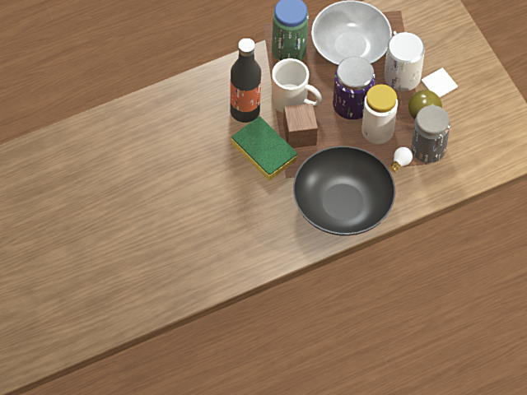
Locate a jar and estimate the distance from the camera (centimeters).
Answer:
[380, 113], 478.9 centimeters

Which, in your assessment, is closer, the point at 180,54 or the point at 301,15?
the point at 301,15

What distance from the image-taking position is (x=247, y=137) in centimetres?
485.4

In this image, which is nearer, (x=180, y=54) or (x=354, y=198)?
(x=354, y=198)

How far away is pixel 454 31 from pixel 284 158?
47.5 cm

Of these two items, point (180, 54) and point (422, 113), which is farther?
point (180, 54)

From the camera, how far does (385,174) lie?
4805 millimetres

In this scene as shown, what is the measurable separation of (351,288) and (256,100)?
3.365ft

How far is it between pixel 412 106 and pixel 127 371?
114.1cm

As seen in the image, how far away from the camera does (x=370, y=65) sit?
4.832 metres

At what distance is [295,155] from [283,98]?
0.119 m

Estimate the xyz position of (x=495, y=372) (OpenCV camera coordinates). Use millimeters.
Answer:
(530, 400, 5668)

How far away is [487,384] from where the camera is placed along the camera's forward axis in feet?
18.544

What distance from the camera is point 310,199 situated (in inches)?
189.24

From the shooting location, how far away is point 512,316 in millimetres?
5742

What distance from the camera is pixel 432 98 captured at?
4865 millimetres

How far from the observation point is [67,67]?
19.903 ft

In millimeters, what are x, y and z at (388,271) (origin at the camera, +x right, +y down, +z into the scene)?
(292, 174, 5795)

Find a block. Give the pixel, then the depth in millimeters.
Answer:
(300, 125), 4827 millimeters
